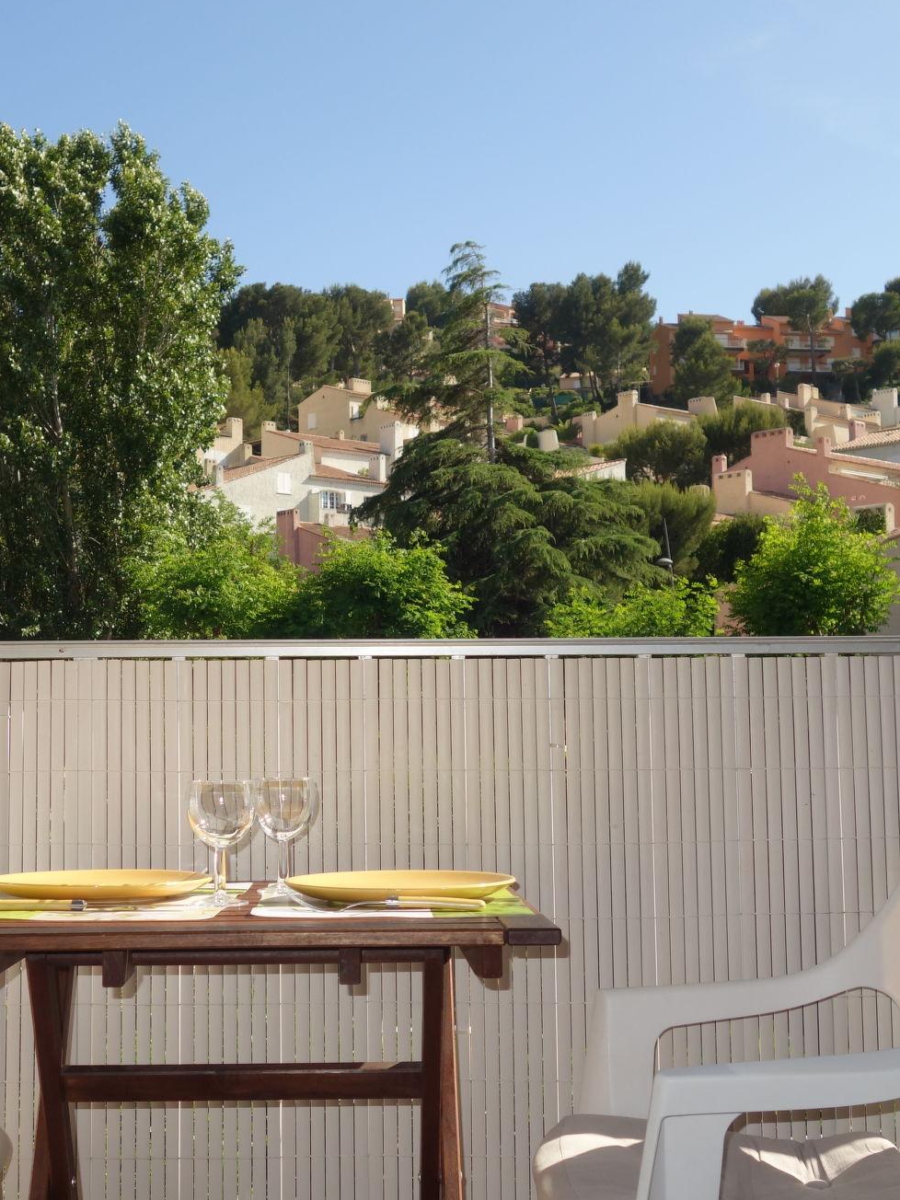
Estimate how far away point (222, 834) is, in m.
1.76
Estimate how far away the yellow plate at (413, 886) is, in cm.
164.2
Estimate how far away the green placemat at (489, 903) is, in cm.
163.5
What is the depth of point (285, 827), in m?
1.77
